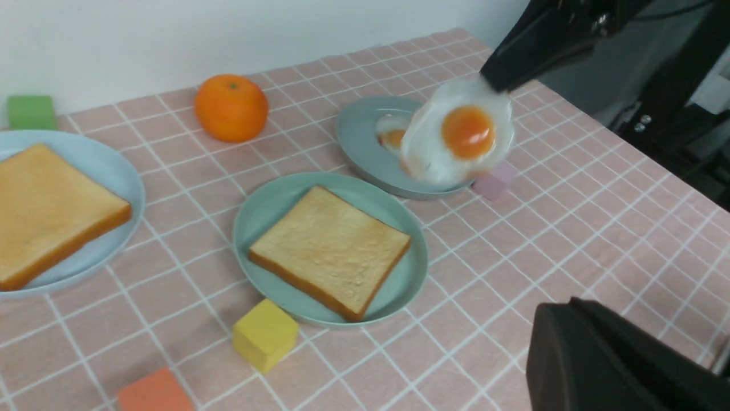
1. What's the depth to the spot at (x=178, y=351)? A rough figure will do.
413 millimeters.
2. Estimate the distance from the camera to the spot at (x=219, y=20). A rough figure will do.
597 millimeters.
3. Checking: how far is the spot at (x=134, y=204) from my camera right now? A rough figure will do.
476 millimeters.
4. Along the viewing direction, how far away is the spot at (x=307, y=153)? A rough figure will do.
607 millimeters.
5. Depth estimate for the spot at (x=450, y=221), please. A rough figure will do.
589 millimeters.
6. Okay, the spot at (x=173, y=171) versus the spot at (x=193, y=382): which one's closer to the camera?
The spot at (x=193, y=382).
